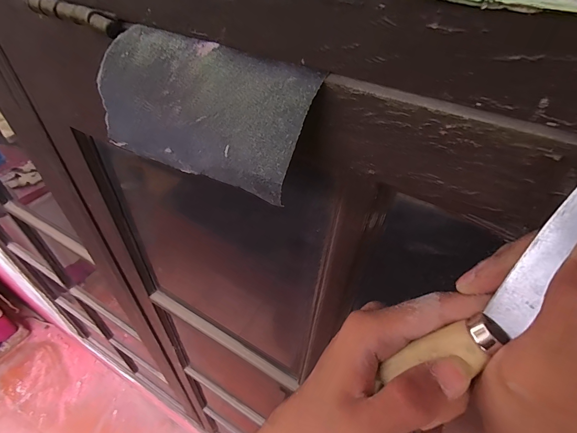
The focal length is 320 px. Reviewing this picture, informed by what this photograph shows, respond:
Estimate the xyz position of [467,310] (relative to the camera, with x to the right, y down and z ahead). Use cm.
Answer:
(8.2, 4.3, 14.5)

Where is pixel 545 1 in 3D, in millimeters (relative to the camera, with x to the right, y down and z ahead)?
(86, -72, 107)

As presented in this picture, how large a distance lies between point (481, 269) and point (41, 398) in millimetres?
2694

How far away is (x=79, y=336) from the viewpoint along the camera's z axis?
1746 mm

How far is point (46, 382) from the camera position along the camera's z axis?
206.2cm

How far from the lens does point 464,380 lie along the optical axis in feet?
0.449

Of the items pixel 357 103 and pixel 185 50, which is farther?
pixel 185 50

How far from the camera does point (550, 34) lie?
11.3 centimetres

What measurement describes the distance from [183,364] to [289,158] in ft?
2.675

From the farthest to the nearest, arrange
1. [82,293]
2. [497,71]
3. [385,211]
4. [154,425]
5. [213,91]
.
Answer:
[154,425], [82,293], [385,211], [213,91], [497,71]

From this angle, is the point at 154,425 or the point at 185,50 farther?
the point at 154,425

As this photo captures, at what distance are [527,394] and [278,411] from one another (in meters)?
0.146

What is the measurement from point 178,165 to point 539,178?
19.0cm

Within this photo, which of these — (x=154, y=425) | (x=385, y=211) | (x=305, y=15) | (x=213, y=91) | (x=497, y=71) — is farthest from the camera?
(x=154, y=425)

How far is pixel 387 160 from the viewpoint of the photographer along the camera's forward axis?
0.571 ft

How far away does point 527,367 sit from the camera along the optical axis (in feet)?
0.378

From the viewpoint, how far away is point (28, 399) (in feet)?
6.593

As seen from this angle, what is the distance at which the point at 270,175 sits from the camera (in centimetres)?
16.8

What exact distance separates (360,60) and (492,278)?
0.115 meters

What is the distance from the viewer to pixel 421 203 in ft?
0.632

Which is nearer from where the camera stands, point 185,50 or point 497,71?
point 497,71

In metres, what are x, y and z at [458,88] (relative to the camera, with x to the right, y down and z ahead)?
(0.073, -0.055, 0.137)

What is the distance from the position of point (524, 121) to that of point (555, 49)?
0.028 m
